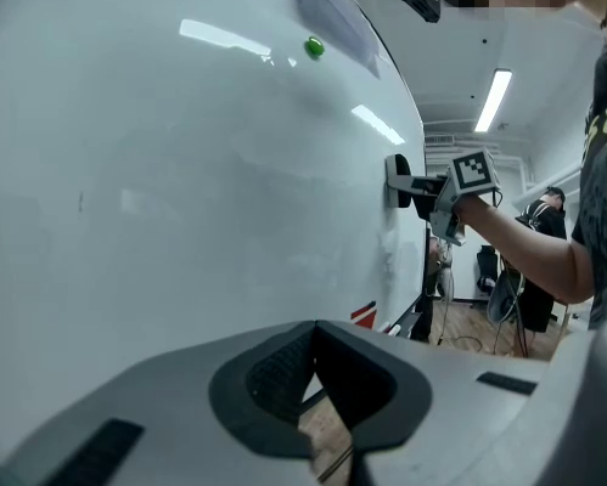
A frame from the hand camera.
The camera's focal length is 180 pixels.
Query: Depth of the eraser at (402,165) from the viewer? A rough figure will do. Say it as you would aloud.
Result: thirty-three centimetres
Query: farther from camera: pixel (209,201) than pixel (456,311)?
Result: no
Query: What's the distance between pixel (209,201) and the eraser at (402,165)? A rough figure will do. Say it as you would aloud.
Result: thirty-six centimetres
